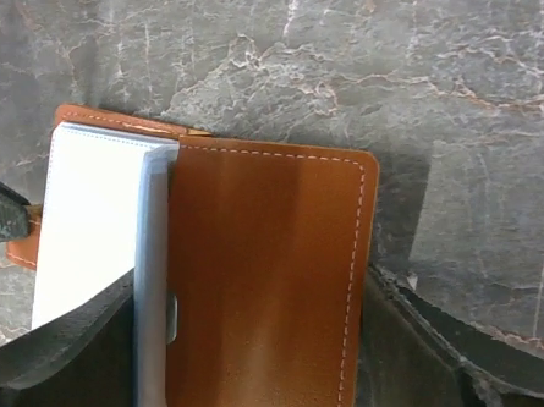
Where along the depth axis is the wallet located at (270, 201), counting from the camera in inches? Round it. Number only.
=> 6
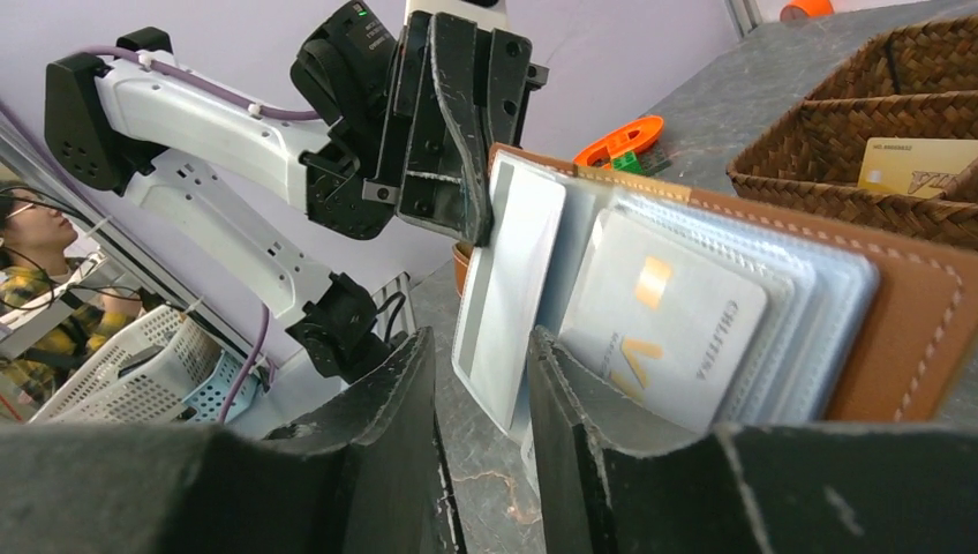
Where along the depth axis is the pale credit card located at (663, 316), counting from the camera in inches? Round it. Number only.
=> 4
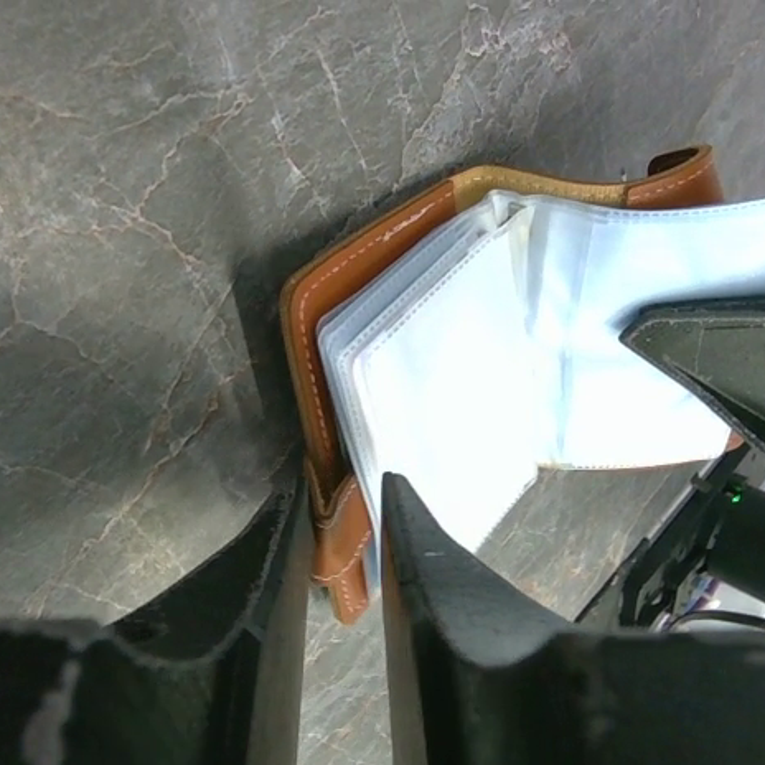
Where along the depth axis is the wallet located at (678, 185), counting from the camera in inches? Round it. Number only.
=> 6
